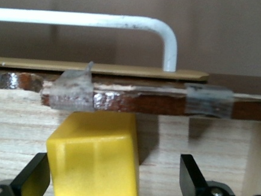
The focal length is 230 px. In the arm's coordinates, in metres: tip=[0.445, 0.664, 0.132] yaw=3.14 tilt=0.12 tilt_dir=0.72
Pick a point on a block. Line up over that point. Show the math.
Block: at (95, 172)
Going straight down, the gripper lands at: (116, 160)
Gap right in the image: about -0.007 m
Gap up in the image: about 0.013 m, ignoring height (the point only appears below the landing spot because of the viewpoint)
Image right, in the arm's axes = (cos(yaw), sin(yaw)) = (cos(3.14), sin(3.14)) = (-1.000, 0.002)
Image up, in the arm's axes = (-sin(yaw), cos(yaw)) = (-0.002, -1.000)
Move = gap right * image right + gap up * image up = -0.007 * (-1.000, 0.002) + 0.013 * (-0.002, -1.000) = (0.007, -0.013) m
Target = tip + move = (0.445, 0.664) + (0.007, -0.013) = (0.452, 0.651) m
Distance to move = sqrt(0.007^2 + (-0.013)^2) = 0.015 m
Lined up already (within 0.02 m)? 0.015 < 0.02, so yes
